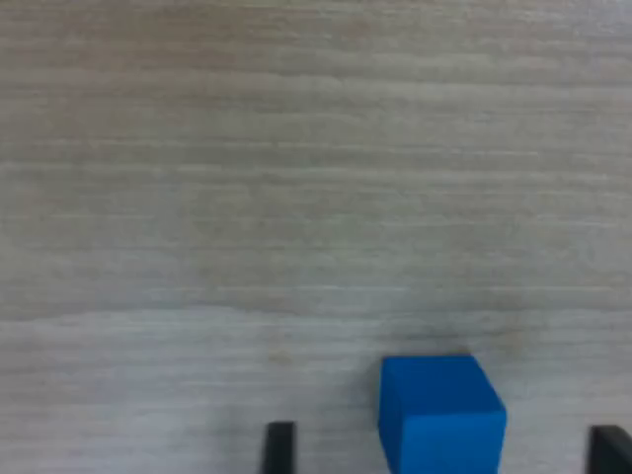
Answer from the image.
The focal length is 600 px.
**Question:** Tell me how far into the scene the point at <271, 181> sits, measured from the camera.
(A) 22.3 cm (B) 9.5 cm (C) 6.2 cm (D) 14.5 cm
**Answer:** D

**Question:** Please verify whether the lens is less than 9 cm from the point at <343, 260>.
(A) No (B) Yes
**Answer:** A

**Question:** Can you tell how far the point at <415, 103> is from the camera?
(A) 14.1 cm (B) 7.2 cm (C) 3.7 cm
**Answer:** A

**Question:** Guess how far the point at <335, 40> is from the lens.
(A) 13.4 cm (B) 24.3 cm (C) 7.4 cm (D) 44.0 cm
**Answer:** A

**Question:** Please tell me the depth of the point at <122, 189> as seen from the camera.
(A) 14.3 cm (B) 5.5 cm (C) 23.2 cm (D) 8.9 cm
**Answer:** A

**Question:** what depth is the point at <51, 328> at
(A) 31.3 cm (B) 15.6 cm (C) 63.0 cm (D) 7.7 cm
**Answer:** B

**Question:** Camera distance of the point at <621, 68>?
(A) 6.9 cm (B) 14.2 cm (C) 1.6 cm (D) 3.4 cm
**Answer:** B

